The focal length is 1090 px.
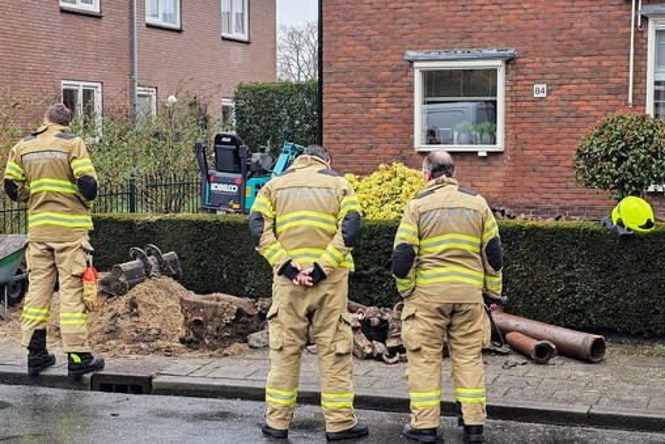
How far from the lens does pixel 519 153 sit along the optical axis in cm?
1370

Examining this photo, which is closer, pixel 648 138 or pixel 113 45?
pixel 648 138

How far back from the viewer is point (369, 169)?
47.2ft

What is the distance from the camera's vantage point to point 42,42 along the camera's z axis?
21758 mm

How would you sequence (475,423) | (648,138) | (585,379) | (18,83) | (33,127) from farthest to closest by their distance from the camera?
(18,83)
(33,127)
(648,138)
(585,379)
(475,423)

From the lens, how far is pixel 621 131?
10743 millimetres

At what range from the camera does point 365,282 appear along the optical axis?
32.4 ft

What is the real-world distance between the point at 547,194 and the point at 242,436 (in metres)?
7.66

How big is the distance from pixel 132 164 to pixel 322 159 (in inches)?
385

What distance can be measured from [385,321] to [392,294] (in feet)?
1.93

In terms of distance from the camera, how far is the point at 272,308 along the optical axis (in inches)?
273

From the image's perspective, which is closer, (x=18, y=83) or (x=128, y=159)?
(x=128, y=159)

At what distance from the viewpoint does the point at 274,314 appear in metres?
6.89

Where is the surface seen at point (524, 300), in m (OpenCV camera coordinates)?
(1.68, 0.69, 9.55)

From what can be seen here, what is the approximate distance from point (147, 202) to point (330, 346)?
8.25 meters

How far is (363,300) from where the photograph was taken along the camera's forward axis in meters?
9.87

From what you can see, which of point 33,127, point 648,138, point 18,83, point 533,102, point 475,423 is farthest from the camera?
point 18,83

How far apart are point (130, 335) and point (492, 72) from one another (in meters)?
6.45

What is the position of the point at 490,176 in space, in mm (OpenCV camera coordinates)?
(2001, -581, 13844)

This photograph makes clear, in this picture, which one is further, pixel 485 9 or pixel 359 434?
pixel 485 9

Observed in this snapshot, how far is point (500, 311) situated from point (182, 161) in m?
9.15

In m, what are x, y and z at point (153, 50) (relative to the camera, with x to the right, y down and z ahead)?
(-4.11, -3.94, 25.10)

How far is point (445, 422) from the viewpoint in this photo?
24.2 ft
